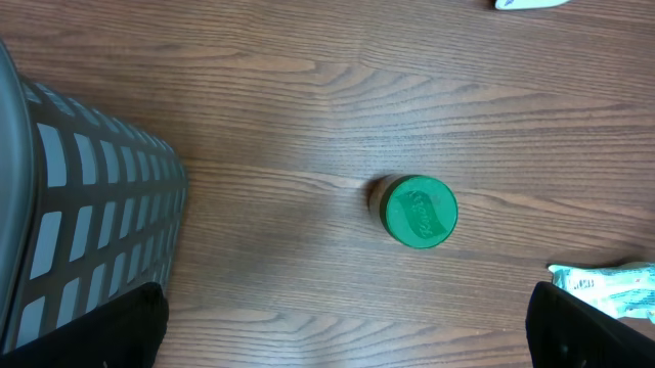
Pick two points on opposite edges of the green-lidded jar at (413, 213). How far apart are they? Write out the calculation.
Real size: about 6.4 cm
Edge pixels: (413, 175), (413, 247)
Size in pixels = 247 - 175 = 72 px
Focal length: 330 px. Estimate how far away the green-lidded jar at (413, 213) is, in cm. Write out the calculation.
Depth = focal length * real size / size in pixels = 330 * 6.4 / 72 = 29.3 cm
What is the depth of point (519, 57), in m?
0.378
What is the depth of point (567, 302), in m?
0.078
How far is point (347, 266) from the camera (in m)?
0.377
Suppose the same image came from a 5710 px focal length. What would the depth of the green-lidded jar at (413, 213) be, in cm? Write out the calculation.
Depth = focal length * real size / size in pixels = 5710 * 6.4 / 72 = 507.6 cm
